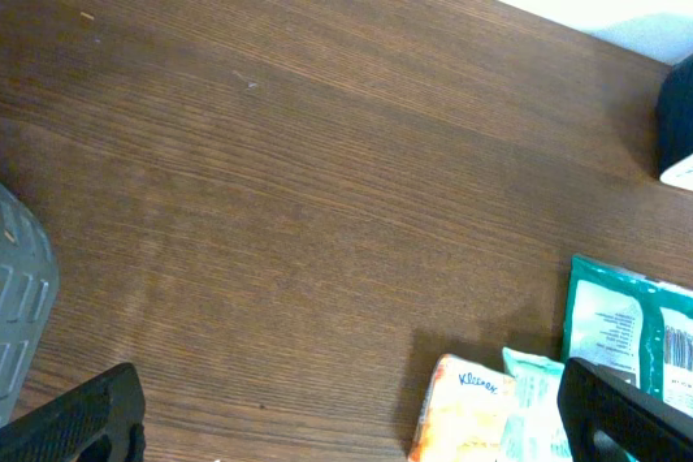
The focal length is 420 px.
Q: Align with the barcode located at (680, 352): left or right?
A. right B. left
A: A.
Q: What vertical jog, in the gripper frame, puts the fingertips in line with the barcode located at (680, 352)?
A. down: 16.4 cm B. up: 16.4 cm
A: A.
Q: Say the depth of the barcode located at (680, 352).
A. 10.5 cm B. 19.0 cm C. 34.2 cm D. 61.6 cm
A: C.
